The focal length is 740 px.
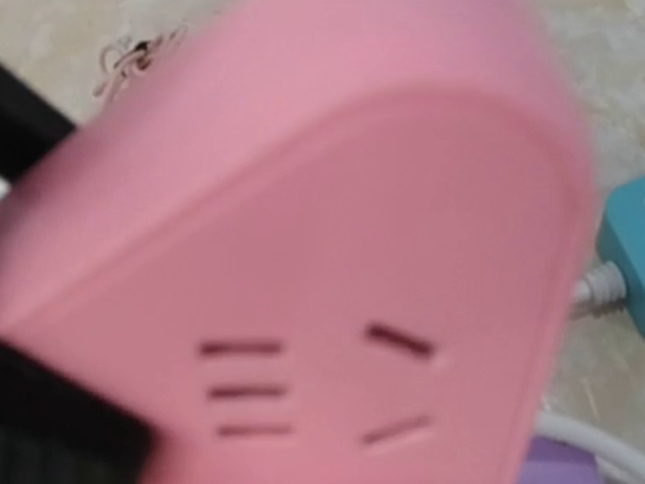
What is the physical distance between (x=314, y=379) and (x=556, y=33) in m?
0.28

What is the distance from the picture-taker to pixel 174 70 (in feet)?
0.23

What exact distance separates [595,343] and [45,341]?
9.00 inches

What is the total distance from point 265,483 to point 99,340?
27 mm

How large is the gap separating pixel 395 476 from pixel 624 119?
0.25m

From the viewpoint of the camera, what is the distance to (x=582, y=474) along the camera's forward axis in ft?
0.69

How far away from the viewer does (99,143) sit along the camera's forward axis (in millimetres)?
71

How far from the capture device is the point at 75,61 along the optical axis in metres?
0.38

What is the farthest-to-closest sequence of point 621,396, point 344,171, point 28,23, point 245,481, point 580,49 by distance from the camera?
point 28,23
point 580,49
point 621,396
point 245,481
point 344,171

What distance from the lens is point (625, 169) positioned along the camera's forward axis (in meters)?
0.28

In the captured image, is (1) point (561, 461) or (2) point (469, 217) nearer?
(2) point (469, 217)

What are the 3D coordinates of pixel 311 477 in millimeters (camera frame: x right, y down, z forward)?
(-1, 25, 77)

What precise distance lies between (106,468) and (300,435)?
19mm

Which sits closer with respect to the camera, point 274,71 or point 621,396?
point 274,71

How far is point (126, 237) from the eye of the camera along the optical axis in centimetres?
5.6

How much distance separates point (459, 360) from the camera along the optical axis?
0.214 ft

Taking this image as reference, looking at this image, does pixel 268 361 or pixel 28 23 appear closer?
pixel 268 361

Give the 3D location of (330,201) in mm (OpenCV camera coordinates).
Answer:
(1, -3, 52)

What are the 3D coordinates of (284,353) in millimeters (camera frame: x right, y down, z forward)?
(-3, 10, 63)

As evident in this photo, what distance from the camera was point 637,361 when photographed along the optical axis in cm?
24.8

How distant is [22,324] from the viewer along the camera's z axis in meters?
0.06

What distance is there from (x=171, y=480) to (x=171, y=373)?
0.02 m

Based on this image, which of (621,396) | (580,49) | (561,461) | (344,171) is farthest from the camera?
(580,49)
